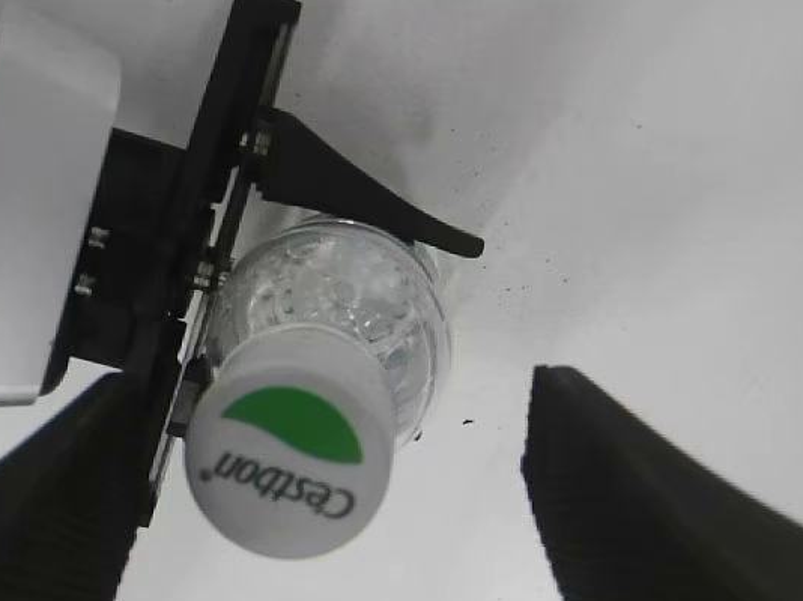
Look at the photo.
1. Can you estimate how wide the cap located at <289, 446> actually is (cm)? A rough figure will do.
3 centimetres wide.
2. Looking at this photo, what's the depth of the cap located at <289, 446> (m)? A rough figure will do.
Maybe 0.11 metres.
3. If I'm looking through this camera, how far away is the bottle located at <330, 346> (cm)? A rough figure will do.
The camera is 12 centimetres from the bottle located at <330, 346>.
